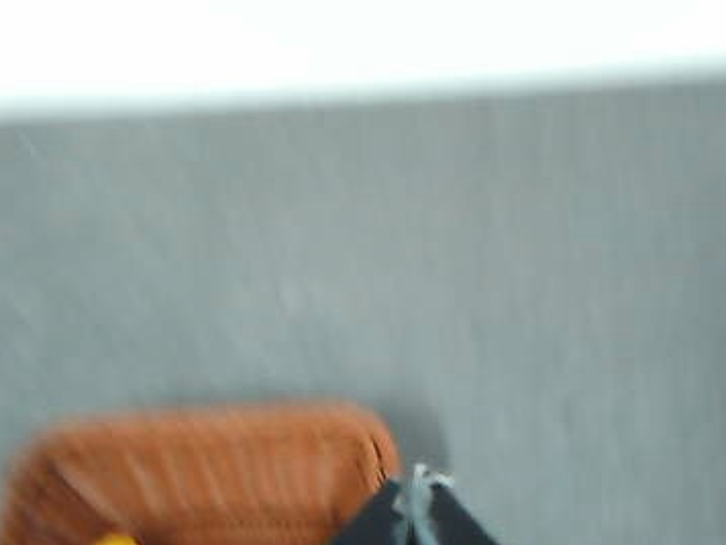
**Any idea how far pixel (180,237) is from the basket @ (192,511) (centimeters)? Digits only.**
20.1

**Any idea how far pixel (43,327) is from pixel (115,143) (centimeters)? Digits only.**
15.8

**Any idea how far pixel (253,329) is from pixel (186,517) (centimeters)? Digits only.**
12.6

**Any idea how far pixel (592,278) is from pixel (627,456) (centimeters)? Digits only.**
12.1

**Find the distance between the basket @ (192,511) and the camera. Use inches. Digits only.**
19.0

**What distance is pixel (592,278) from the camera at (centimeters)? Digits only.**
55.5

